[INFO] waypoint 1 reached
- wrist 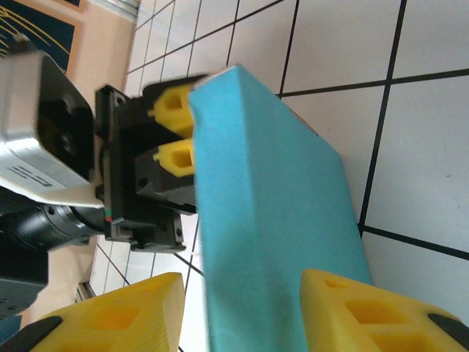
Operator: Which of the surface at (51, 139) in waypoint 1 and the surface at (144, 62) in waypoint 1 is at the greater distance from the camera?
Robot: the surface at (144, 62) in waypoint 1
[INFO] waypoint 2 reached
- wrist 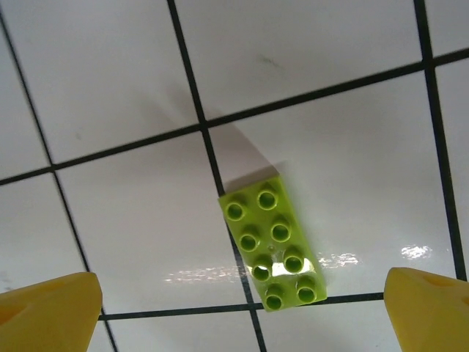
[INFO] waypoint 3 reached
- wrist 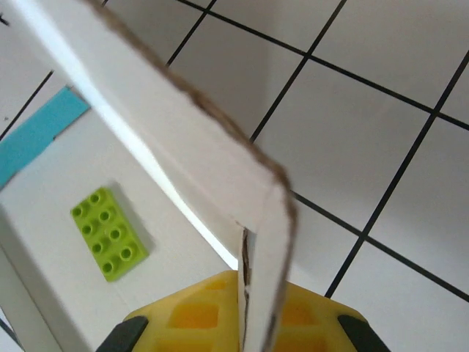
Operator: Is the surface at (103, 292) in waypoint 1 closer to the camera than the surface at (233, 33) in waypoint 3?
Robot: no
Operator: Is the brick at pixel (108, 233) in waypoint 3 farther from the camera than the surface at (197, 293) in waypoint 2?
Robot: yes
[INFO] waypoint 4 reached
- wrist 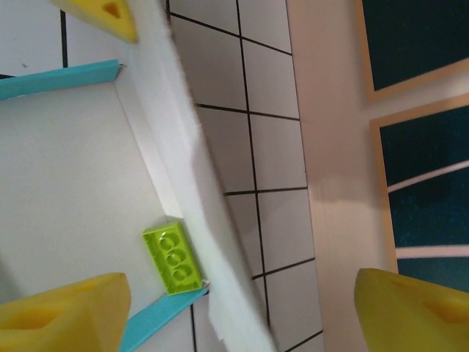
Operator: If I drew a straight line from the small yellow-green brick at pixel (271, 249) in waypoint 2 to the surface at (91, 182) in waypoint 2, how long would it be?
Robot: 4.3 inches
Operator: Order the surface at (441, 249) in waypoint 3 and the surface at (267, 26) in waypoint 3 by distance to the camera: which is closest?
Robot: the surface at (441, 249) in waypoint 3
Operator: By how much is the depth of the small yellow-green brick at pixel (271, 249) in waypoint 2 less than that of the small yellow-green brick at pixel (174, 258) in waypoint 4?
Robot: 4.5 inches
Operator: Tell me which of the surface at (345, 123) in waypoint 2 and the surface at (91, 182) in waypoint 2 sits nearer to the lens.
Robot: the surface at (345, 123) in waypoint 2
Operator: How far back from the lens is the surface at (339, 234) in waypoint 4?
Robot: 14.9 inches
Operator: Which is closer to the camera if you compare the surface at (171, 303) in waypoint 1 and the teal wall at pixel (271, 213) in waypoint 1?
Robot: the surface at (171, 303) in waypoint 1
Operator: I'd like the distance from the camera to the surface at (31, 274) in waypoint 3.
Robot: 8.8 inches
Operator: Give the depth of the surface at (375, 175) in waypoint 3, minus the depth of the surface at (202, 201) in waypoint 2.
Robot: 1.8 inches
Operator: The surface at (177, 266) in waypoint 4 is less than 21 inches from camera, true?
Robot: yes
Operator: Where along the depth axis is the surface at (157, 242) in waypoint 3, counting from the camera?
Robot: 8.4 inches
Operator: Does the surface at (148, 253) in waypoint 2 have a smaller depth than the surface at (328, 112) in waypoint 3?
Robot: yes
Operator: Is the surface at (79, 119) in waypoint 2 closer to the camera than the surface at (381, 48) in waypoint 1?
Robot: yes
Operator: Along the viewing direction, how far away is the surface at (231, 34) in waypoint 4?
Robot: 14.4 inches
